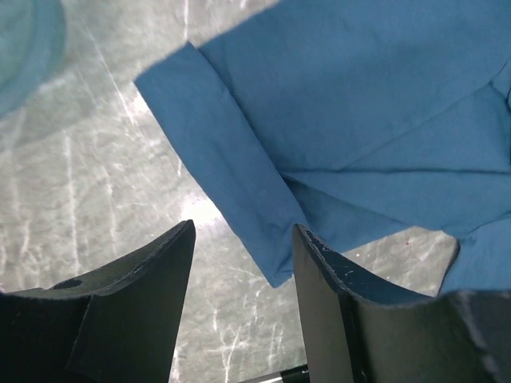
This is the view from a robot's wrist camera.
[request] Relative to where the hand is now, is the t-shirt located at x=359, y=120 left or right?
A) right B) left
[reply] A)
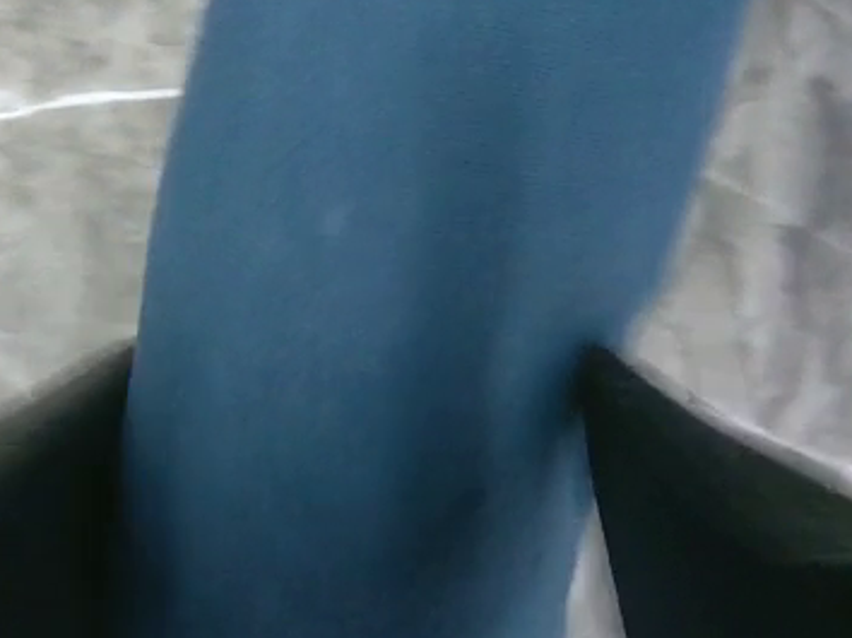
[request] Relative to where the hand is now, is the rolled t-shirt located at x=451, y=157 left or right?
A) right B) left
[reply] A)
